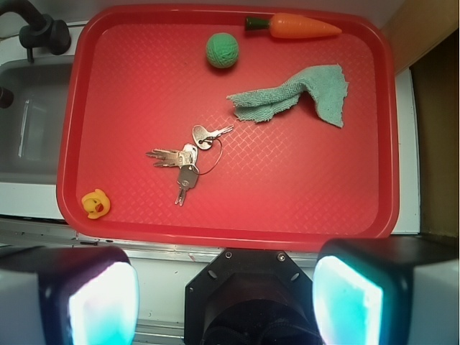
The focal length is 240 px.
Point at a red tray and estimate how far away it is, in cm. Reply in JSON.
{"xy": [310, 208], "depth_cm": 29.7}
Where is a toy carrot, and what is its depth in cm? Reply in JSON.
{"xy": [295, 26], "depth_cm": 29.9}
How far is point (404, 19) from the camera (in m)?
0.27
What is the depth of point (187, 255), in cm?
29.9
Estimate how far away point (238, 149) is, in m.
0.30
